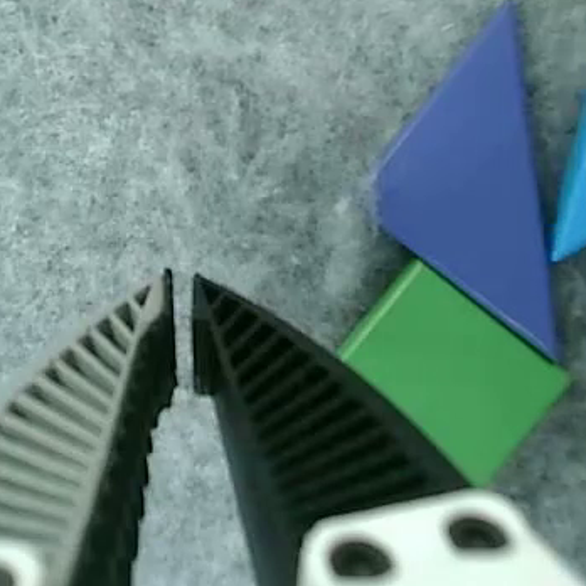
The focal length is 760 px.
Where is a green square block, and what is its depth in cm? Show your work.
Location: (455, 367)
Opposite edges: (374, 307), (526, 434)
Size in the image = √((526 − 374)² + (434 − 307)²) = 198 px
Physical size ≈ 3.5 cm
Distance from the camera = focal length × physical size / size in the image = 760 × 3.5 / 198 = 13.4 cm
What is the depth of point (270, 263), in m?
0.15
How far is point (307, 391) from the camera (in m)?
0.10
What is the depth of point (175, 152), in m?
0.15
